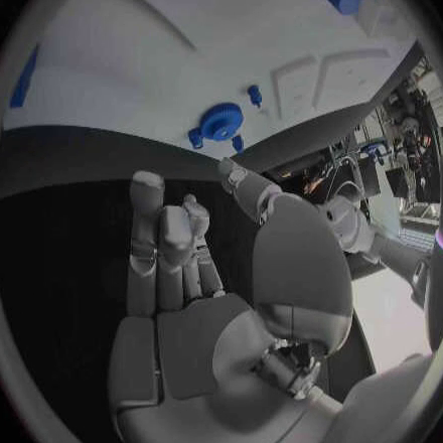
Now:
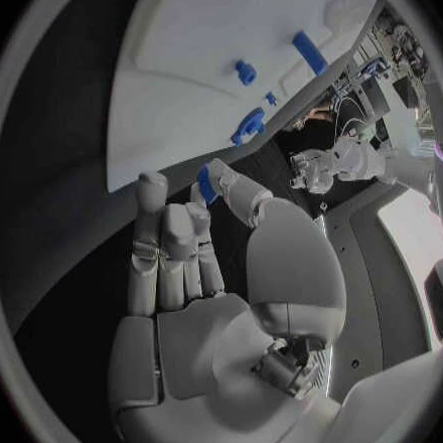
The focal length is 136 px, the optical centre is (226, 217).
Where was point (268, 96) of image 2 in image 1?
[251, 90]
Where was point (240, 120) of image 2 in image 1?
[204, 109]
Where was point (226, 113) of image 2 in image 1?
[168, 72]
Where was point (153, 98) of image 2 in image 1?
out of view
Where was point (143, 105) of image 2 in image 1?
out of view
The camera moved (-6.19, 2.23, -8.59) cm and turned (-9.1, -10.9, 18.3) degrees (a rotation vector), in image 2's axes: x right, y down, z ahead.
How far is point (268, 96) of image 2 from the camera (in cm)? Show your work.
In image 1: (251, 90)
Lens distortion: too large to triangulate
Depth by eye ≈ 18.8 cm
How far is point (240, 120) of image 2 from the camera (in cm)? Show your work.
In image 1: (204, 109)
Lens distortion: too large to triangulate
Depth by eye ≈ 21.2 cm
